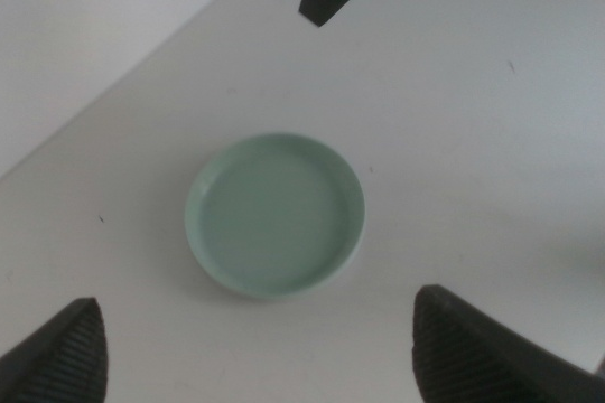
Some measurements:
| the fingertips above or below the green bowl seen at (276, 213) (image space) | below |
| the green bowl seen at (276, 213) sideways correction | right by 2.9 cm |
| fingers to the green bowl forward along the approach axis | 40.9 cm |
